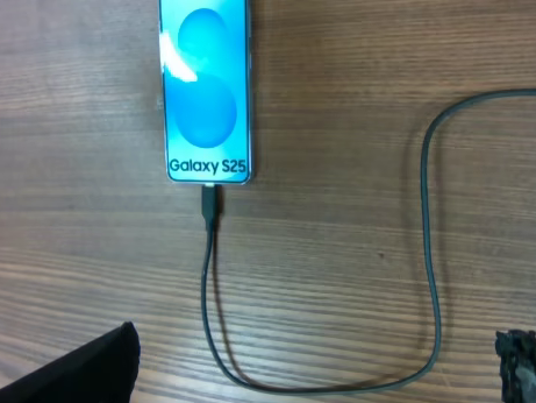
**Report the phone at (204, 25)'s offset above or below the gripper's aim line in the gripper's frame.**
79 mm up

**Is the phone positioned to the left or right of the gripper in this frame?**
Left

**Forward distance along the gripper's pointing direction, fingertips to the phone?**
Approx. 219 mm

